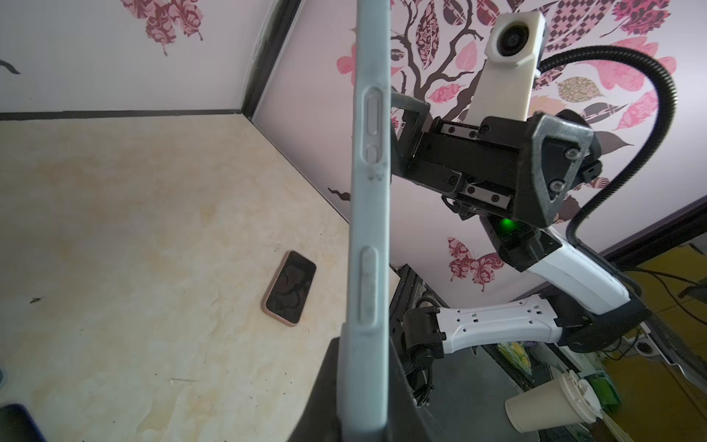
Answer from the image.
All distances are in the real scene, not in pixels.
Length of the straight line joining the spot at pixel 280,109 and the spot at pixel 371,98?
85.0 centimeters
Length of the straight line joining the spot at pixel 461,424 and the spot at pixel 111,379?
62.9 centimeters
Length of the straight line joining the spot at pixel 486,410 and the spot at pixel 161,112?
106.3 centimeters
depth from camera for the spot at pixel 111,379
28.9 centimeters
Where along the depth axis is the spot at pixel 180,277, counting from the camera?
39.7 centimeters
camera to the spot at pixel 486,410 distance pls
61.4 centimeters
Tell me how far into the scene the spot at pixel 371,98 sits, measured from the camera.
6.9 centimeters
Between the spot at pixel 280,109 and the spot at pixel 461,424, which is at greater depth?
the spot at pixel 280,109
